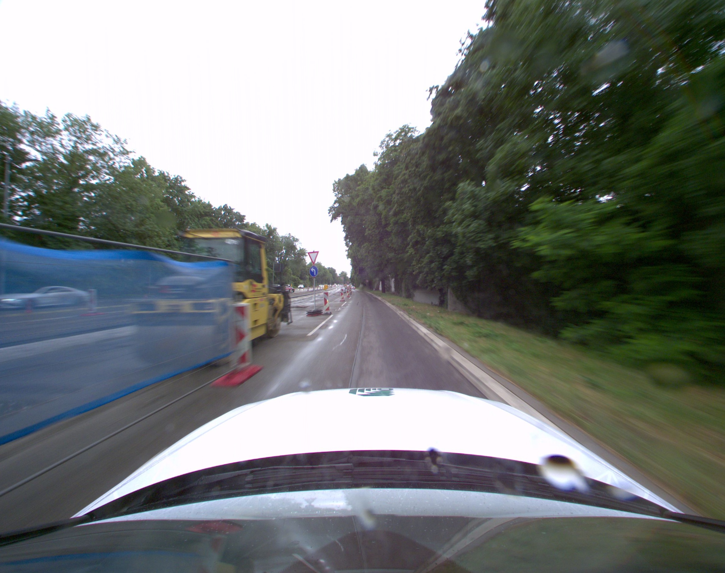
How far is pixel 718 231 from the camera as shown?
432 centimetres

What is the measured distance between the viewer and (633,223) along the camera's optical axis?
17.4ft

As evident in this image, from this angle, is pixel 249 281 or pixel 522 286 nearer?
pixel 249 281

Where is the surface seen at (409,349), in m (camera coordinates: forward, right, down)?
(6.50, 1.00, 1.53)

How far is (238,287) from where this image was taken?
6.34 metres

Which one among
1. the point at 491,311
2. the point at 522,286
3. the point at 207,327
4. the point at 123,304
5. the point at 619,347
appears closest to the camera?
the point at 123,304

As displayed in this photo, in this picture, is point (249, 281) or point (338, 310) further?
point (338, 310)

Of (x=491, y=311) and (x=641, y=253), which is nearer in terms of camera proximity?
(x=641, y=253)

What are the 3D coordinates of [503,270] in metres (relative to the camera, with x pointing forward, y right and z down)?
(14.90, 7.46, -0.79)

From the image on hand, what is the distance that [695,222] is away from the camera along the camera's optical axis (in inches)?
200

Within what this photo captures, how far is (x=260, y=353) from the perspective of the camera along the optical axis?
15.9 ft

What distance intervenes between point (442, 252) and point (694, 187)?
29.2 feet

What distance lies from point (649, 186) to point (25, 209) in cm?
4529

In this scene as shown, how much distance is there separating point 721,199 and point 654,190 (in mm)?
1050

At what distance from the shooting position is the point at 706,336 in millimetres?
4625

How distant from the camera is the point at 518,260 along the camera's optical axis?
28.0 feet

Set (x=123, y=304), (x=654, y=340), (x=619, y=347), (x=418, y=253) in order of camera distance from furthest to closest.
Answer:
1. (x=418, y=253)
2. (x=619, y=347)
3. (x=654, y=340)
4. (x=123, y=304)

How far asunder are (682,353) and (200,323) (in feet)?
28.5

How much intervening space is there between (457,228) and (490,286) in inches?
248

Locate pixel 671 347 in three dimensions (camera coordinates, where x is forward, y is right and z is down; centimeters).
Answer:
(493, 553, 113)

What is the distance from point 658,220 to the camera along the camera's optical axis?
5142 millimetres

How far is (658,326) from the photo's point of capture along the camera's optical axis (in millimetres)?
5321

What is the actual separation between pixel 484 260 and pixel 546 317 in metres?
3.35
